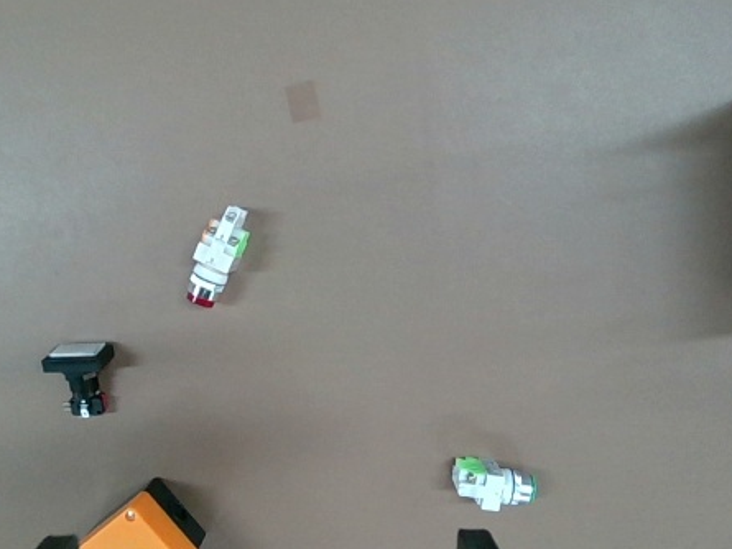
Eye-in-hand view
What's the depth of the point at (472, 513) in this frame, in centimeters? 54.4 cm.
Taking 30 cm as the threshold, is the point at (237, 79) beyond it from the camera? Yes.
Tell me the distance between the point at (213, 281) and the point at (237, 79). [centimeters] 16.2 cm.
